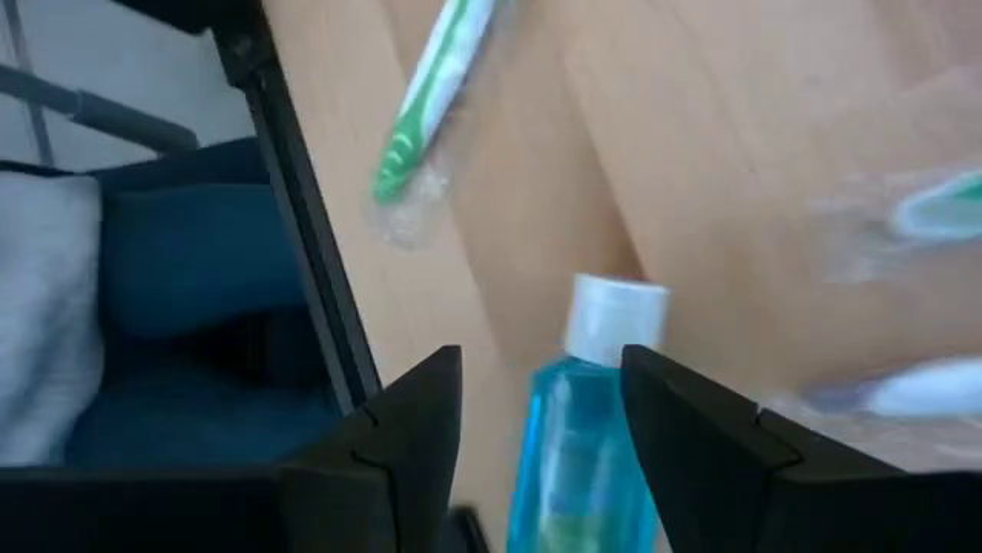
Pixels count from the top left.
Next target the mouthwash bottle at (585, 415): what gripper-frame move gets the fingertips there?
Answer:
right: 12 mm; down: 19 mm; forward: 7 mm
